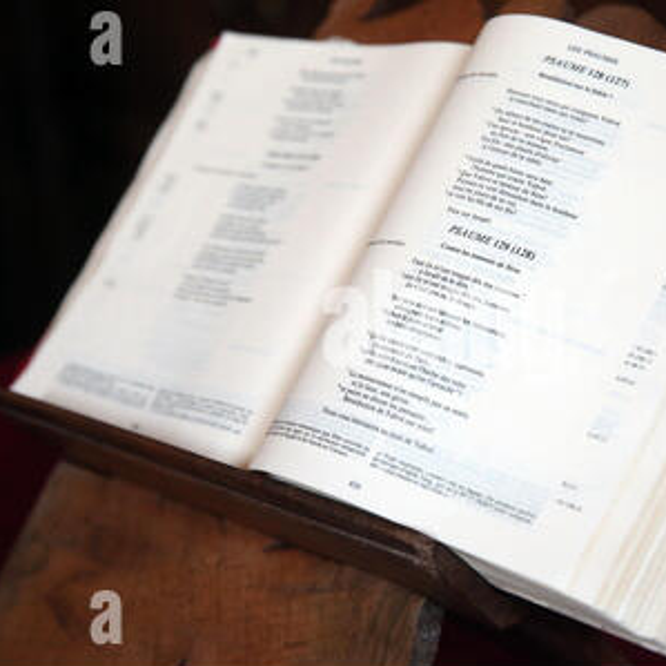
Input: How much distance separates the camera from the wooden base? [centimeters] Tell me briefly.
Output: About 74 cm.
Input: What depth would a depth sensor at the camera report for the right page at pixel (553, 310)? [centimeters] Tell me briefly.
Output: Looks like 61 cm.
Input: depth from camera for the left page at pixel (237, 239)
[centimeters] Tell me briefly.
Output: It's roughly 72 cm from the lens.
